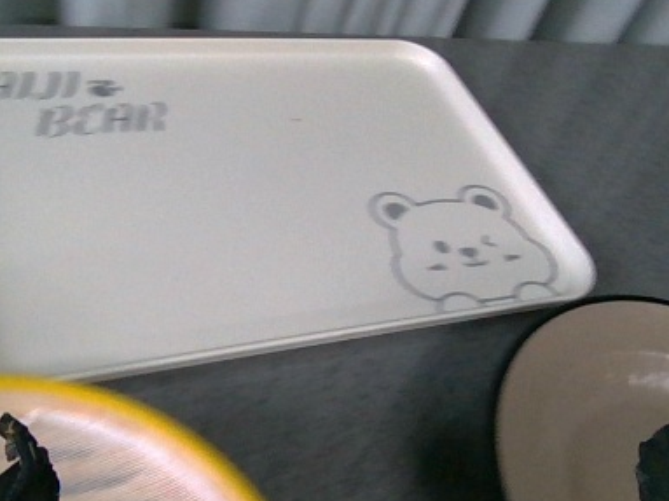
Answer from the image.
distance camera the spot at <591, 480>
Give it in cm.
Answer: around 32.5 centimetres
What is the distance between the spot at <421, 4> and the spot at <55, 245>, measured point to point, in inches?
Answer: around 15.1 inches
